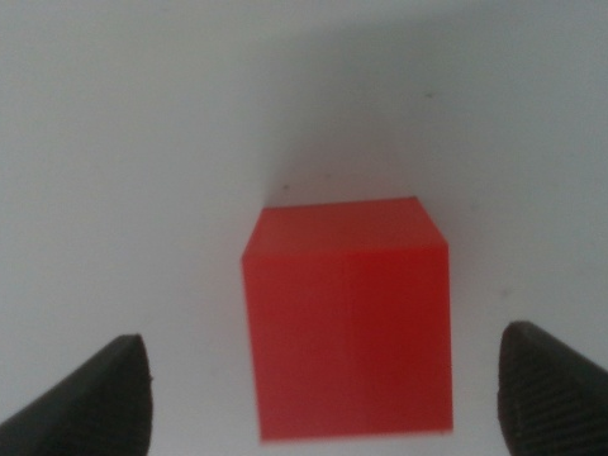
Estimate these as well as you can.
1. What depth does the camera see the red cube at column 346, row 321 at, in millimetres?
Its depth is about 139 mm.
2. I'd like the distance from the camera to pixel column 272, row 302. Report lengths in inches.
The camera is 5.5 in from pixel column 272, row 302.
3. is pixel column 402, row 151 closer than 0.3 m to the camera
yes
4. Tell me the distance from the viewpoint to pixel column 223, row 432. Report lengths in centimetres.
About 19.9 cm from the camera.
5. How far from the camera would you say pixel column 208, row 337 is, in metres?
Roughly 0.190 m.
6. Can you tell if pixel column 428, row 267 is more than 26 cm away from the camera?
no
